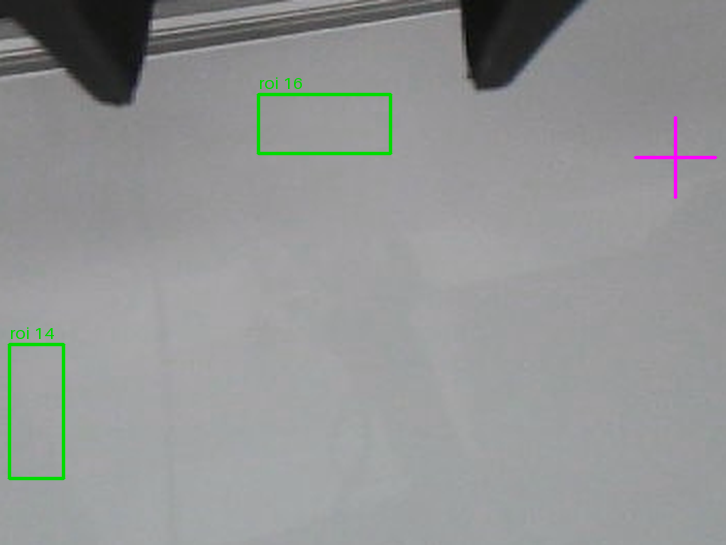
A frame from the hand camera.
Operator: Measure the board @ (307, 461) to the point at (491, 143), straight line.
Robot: approx. 12.5 cm
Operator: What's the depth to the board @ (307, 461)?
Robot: approx. 26.5 cm
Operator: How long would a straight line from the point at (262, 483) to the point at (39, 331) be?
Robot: approx. 7.5 cm
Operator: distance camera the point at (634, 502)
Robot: approx. 27.2 cm
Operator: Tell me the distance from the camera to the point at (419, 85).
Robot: approx. 33.8 cm
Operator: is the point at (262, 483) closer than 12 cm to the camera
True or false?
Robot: false
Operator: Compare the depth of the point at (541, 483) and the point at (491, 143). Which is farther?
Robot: the point at (491, 143)
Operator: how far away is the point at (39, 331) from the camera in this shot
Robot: approx. 27.2 cm
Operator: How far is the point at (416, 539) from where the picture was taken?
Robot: approx. 25.7 cm
